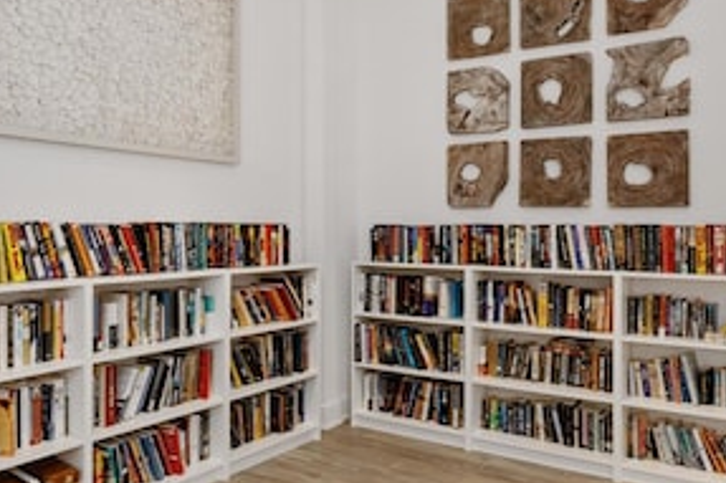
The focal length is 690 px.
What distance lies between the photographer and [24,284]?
2464mm

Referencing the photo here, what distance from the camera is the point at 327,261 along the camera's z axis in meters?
4.21

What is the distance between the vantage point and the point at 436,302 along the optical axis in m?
3.91

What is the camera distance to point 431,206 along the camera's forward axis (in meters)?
4.23

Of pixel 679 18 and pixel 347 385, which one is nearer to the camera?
pixel 679 18

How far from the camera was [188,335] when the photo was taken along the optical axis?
10.5ft

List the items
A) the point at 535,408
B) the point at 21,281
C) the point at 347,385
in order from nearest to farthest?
1. the point at 21,281
2. the point at 535,408
3. the point at 347,385

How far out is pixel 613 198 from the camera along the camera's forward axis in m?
3.60

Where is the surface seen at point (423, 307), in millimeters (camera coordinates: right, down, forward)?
(342, 381, 3946)

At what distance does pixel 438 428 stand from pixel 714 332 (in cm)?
149

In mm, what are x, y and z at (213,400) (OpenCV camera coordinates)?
(-719, 768, 3266)

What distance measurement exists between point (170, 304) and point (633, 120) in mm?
2457

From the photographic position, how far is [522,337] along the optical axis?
388cm

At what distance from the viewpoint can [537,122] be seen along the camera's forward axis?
3823 mm

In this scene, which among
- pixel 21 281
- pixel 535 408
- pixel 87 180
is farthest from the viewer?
pixel 535 408

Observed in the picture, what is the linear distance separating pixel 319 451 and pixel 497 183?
5.88 feet

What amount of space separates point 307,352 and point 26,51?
207 cm

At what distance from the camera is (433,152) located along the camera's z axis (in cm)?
422

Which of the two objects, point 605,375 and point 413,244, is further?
point 413,244

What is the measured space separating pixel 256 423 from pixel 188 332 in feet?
2.28

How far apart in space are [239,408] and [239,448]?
20cm

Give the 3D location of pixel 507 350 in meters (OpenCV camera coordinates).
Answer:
(0.77, 0.59, 3.73)
